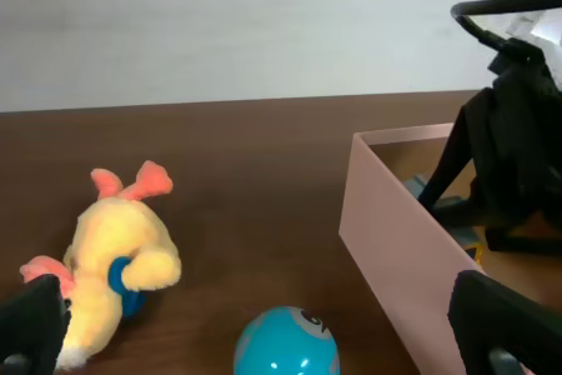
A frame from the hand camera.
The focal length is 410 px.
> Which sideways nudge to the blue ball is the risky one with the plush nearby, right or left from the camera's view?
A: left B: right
A
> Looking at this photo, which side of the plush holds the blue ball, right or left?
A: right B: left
A
